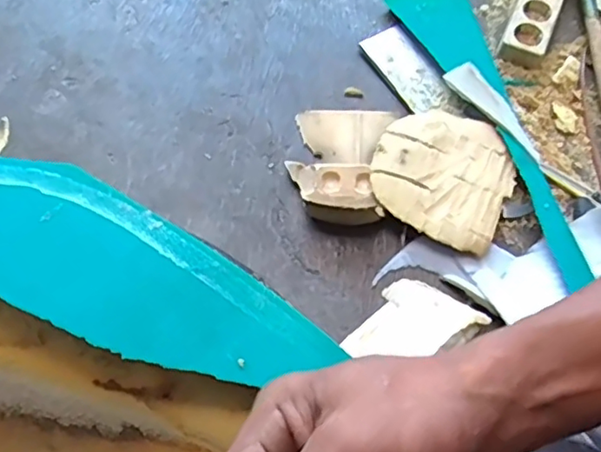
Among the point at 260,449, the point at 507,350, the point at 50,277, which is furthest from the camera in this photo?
the point at 50,277

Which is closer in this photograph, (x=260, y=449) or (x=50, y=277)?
(x=260, y=449)

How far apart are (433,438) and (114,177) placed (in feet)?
1.891

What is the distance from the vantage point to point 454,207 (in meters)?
0.673

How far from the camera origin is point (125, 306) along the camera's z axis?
1.052 feet

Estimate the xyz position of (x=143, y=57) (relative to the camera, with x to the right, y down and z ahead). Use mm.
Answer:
(-205, -219, 775)

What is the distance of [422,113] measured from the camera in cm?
74.7

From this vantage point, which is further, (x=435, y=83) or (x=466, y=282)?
(x=435, y=83)

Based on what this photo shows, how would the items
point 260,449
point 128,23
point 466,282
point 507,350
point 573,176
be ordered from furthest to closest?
1. point 128,23
2. point 573,176
3. point 466,282
4. point 507,350
5. point 260,449

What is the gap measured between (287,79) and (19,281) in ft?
1.714

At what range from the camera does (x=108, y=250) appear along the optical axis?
0.342 metres

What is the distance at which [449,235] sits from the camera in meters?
0.660

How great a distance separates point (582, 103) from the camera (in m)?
0.756

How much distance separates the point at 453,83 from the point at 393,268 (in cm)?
25.8

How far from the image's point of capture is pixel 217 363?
1.040 ft

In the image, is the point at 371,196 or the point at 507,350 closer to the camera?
the point at 507,350

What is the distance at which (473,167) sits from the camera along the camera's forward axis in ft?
2.285

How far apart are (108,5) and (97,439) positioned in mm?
636

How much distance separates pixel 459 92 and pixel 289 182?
0.801ft

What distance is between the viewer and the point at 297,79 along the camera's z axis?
0.769m

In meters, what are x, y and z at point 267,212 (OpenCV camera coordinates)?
(-0.038, -0.016, 0.691)

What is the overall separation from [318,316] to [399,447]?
441 mm

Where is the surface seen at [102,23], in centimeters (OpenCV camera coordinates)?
(-26.3, -26.9, 79.1)
